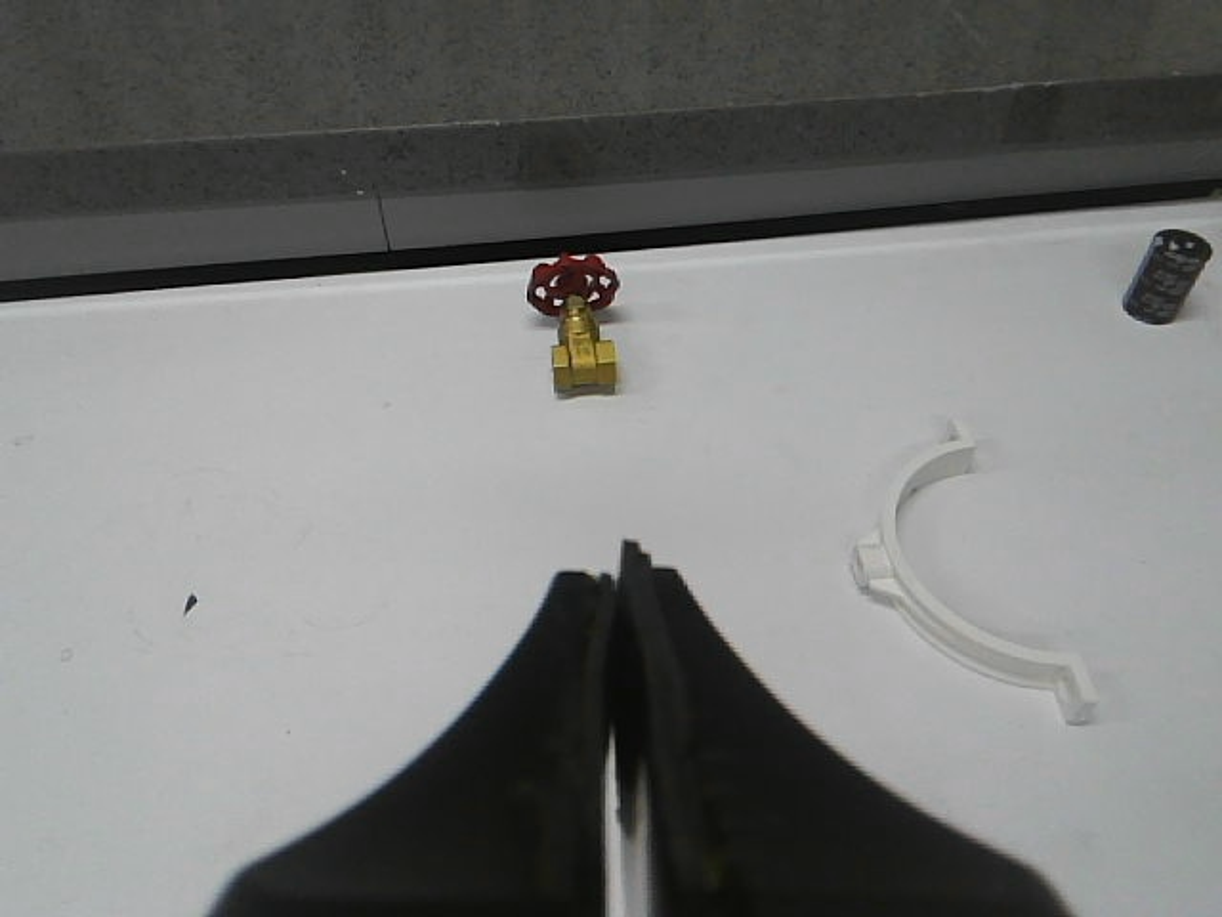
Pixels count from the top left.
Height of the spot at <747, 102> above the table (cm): 9.2
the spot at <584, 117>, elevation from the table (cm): 9.2
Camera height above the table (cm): 35.5
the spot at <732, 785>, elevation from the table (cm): 28.6
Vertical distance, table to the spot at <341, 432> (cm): 0.0
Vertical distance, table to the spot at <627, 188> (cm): 4.0
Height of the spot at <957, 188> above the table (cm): 1.8
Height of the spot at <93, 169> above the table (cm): 8.4
